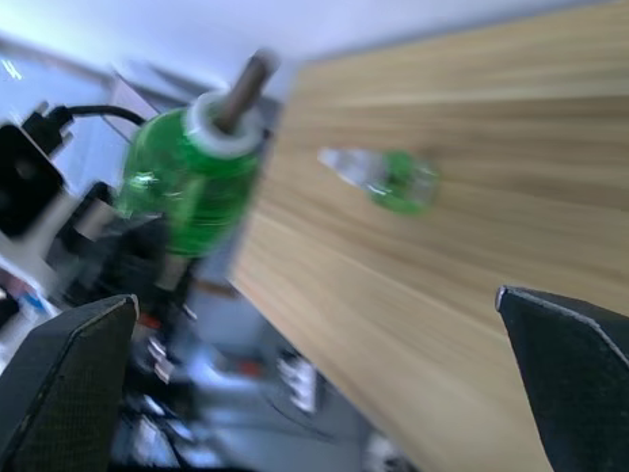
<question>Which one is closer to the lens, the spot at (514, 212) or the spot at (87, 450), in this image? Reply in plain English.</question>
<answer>That's the spot at (87, 450).</answer>
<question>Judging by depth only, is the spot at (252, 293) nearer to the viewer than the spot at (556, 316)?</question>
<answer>no</answer>
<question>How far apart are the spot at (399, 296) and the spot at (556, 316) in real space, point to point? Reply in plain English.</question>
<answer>Looks like 32.6 centimeters.</answer>
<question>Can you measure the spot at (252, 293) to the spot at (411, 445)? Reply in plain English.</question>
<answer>roughly 33.2 centimeters</answer>
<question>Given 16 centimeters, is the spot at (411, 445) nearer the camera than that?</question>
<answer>no</answer>
